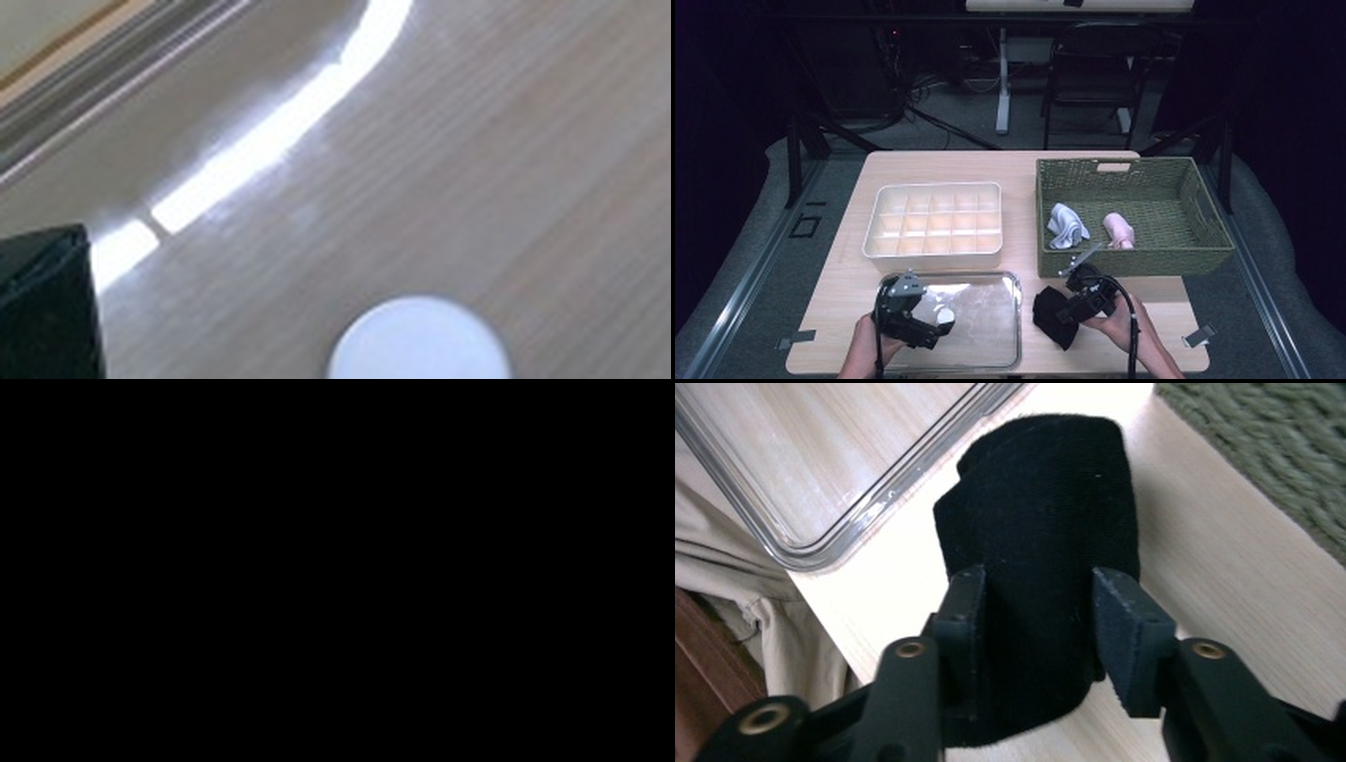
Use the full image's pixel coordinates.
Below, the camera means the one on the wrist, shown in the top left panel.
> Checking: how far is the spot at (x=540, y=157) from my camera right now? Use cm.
18.4 cm
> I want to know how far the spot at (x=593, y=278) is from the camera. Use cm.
17.1 cm
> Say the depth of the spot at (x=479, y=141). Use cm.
18.6 cm
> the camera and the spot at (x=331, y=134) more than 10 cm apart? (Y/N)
Y
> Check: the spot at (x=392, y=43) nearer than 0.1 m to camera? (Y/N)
N
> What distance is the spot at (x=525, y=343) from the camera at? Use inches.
6.5 in
